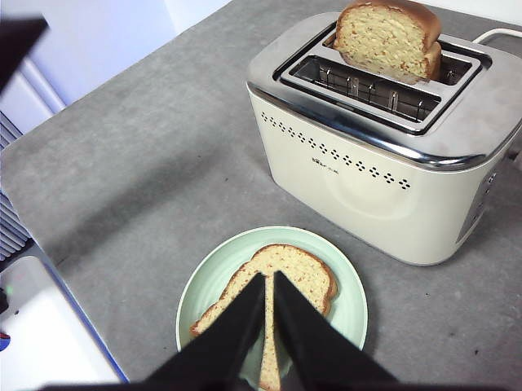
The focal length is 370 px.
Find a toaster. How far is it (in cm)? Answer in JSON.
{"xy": [367, 175], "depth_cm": 32.5}
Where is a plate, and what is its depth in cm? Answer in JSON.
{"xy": [351, 306], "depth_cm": 39.0}
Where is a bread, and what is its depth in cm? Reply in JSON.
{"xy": [303, 273], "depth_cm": 40.8}
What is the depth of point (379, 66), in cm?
35.5
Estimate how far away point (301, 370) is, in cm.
7.3
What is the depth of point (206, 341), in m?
0.08
